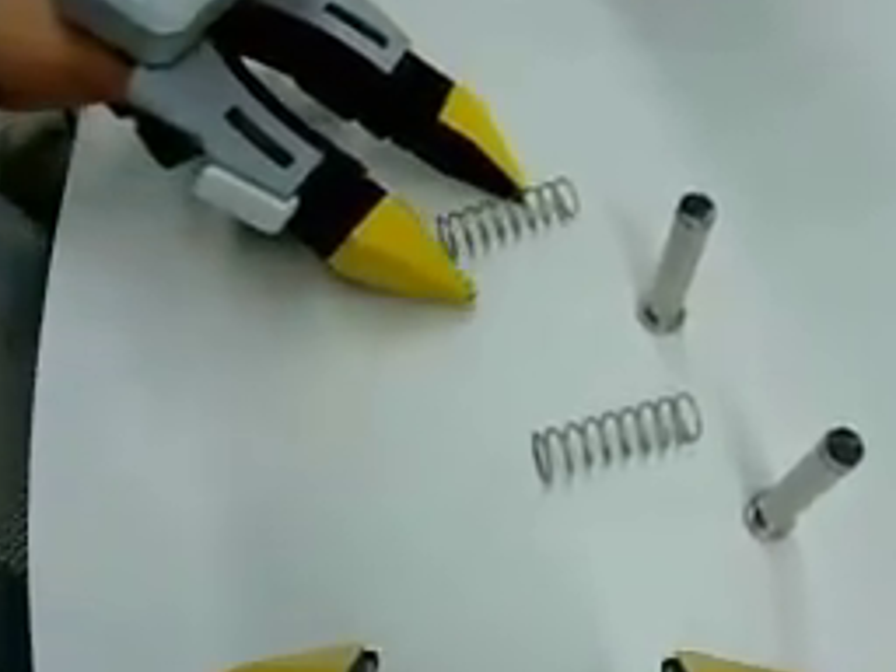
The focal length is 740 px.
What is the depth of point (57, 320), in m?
0.256
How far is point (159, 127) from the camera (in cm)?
22.2
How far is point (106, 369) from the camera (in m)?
0.245
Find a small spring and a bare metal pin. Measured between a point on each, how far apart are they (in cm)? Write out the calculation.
Small spring: at (652, 428), depth ≈ 23.7 cm
Bare metal pin: at (691, 229), depth ≈ 21.2 cm
Difference across the image ≈ 6.2 cm
Depth difference = 23.7 - 21.2 = 2.5 cm
Straight-line distance = sqrt(difference across the image^2 + depth difference^2) = sqrt(6.2^2 + 2.5^2) = 6.7 cm
